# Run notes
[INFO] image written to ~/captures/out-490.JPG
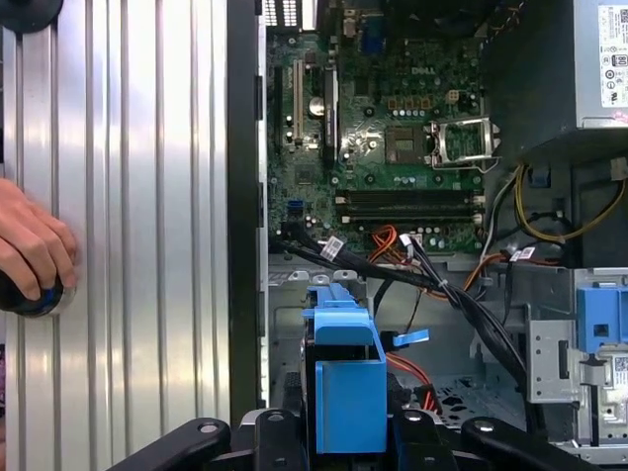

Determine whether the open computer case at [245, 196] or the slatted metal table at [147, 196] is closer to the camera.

The open computer case

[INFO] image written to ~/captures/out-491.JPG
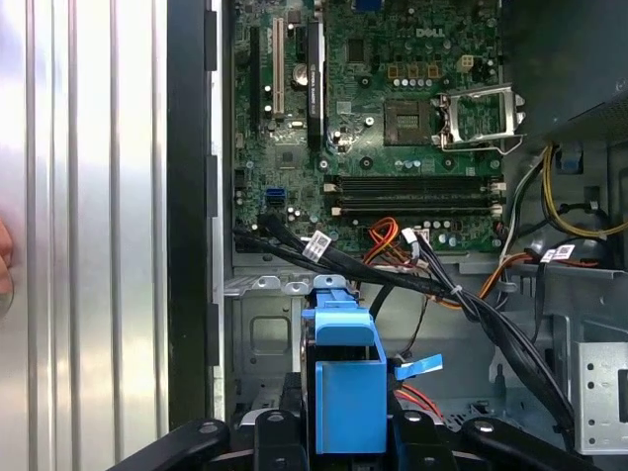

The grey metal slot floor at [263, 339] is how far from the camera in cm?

36.4 centimetres

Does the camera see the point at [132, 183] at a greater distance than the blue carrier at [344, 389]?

Yep

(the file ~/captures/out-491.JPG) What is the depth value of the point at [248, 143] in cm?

35.5 centimetres

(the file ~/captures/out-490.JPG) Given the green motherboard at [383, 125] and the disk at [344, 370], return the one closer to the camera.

The disk

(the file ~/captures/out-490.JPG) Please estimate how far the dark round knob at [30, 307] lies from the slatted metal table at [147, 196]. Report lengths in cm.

16.4 centimetres

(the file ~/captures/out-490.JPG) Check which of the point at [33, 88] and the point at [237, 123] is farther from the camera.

The point at [33, 88]

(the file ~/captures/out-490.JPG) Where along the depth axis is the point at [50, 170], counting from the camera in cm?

44.1 centimetres

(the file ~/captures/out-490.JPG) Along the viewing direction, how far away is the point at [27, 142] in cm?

44.2 centimetres

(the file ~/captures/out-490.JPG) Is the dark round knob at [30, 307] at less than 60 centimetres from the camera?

Yep

